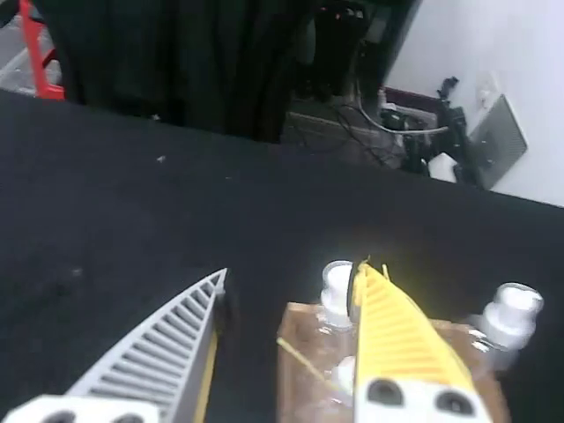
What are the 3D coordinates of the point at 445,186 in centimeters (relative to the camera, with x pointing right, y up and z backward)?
(21.5, 2.5, -49.9)

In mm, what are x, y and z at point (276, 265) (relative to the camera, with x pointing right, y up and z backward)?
(4, -57, -383)

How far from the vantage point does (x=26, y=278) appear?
334 mm

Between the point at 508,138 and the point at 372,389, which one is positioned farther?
the point at 508,138

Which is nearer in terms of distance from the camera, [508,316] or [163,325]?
[163,325]

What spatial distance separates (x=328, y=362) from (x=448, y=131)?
56.17 inches

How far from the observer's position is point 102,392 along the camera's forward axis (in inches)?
3.03

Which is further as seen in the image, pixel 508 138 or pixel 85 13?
pixel 508 138

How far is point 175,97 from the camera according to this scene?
58.3 cm

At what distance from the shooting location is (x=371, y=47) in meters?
1.779

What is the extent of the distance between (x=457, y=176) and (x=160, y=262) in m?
1.232

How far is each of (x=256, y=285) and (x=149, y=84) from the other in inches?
13.72

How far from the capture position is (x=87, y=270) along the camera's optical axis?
1.141ft

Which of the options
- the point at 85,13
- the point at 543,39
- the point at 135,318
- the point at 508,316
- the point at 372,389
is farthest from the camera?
the point at 543,39

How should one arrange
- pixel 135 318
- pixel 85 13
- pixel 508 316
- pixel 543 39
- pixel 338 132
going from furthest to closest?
pixel 338 132 > pixel 543 39 > pixel 85 13 > pixel 135 318 > pixel 508 316

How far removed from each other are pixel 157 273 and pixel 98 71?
0.355 metres

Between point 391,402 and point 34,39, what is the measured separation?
1214mm

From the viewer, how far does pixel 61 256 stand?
352mm

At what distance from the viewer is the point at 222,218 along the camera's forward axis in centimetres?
40.5

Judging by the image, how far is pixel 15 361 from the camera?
293 millimetres

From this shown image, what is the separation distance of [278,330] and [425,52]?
5.516ft

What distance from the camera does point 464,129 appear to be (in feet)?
4.681

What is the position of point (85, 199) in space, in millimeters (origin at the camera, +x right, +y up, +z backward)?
(-181, 7, -393)
